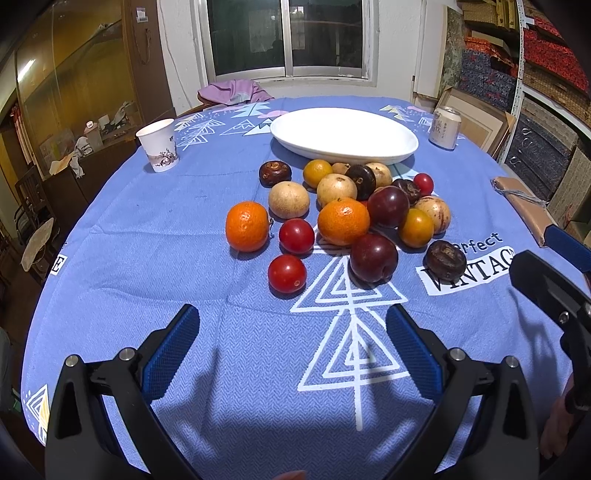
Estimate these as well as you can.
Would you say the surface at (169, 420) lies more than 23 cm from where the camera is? no
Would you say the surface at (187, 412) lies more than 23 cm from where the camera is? no
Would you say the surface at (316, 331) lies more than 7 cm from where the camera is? yes
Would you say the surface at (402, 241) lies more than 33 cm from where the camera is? no
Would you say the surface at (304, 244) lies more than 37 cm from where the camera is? no
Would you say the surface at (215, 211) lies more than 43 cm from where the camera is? no
